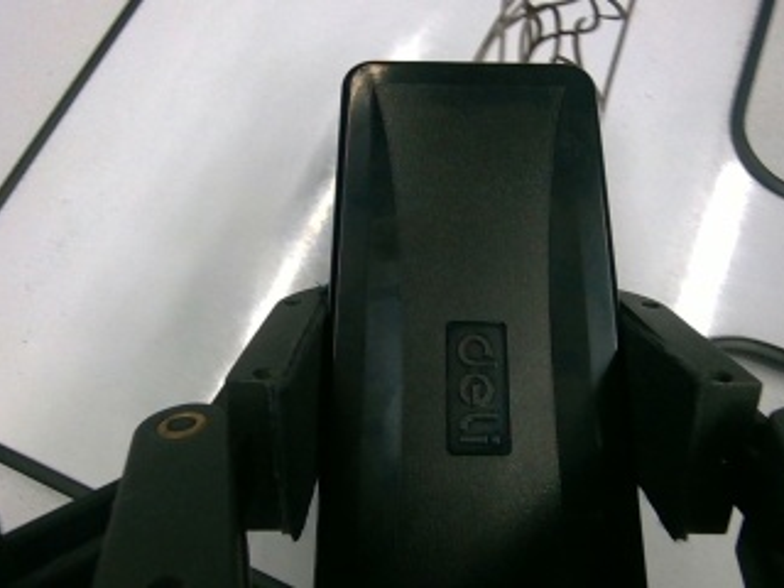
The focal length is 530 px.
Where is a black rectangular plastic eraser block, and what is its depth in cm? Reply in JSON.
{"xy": [478, 488], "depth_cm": 7.0}
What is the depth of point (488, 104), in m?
0.090
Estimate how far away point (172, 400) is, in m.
0.115
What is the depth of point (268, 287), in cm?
12.1
